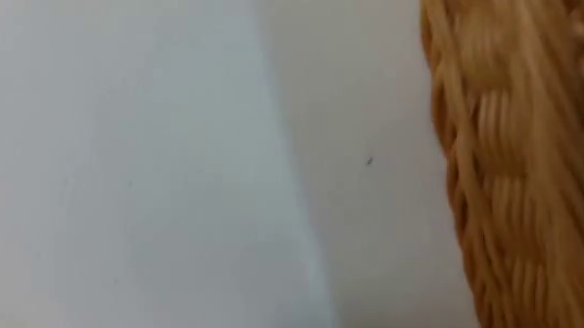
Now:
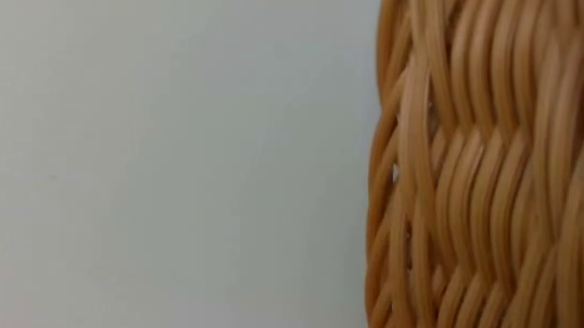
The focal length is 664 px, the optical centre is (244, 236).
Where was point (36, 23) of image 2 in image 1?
out of view
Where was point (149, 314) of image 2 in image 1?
out of view
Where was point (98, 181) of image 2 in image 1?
out of view
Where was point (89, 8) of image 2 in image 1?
out of view
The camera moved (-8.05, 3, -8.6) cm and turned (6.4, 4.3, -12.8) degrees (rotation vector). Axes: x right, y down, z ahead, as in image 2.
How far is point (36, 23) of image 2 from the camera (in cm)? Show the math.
Same point in image 1: out of view, so can't triangulate
Depth by eye ≈ 19.6 cm
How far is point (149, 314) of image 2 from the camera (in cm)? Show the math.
Same point in image 1: out of view, so can't triangulate
Depth by eye ≈ 22.3 cm
